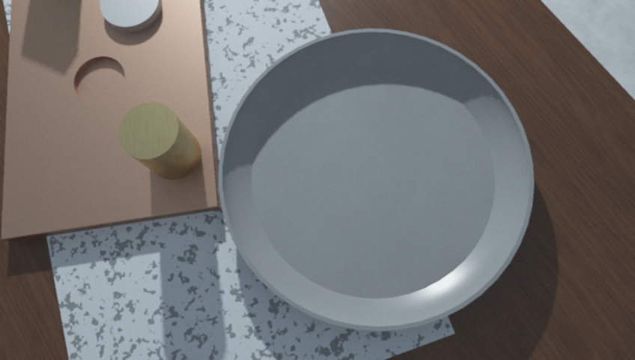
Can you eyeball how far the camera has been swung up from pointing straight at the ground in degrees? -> 15
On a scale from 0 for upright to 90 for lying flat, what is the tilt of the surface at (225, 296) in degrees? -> 90
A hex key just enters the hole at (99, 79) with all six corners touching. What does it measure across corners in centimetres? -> 4
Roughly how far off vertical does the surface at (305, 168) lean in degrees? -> 90
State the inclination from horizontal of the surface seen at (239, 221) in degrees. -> 48
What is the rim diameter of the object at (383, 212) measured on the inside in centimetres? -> 20
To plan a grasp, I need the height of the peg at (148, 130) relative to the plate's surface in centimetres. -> 5
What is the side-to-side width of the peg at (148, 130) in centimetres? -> 4
